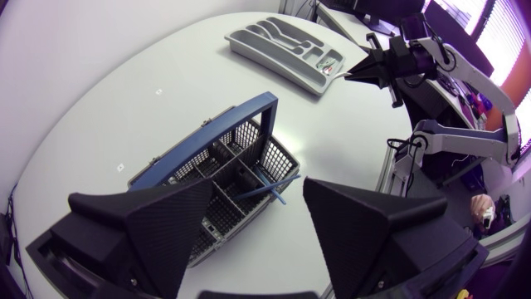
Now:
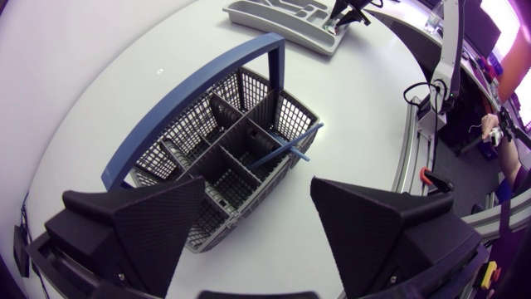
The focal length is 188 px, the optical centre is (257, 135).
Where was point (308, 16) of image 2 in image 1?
[304, 53]
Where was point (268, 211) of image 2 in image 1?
[248, 236]
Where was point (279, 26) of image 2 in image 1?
[275, 62]
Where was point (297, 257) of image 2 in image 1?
[271, 278]
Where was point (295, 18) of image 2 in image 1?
[292, 55]
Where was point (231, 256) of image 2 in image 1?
[212, 272]
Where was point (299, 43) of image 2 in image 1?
[292, 81]
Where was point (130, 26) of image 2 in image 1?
[134, 38]
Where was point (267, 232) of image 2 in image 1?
[246, 254]
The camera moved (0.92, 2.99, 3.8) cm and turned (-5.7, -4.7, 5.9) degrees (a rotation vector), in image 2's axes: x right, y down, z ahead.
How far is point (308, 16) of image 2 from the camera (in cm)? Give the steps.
In image 1: (304, 53)
Lens distortion: too large to triangulate
Estimated depth: about 47.9 cm
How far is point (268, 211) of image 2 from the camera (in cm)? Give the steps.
In image 1: (248, 236)
Lens distortion: too large to triangulate
Estimated depth: about 29.1 cm
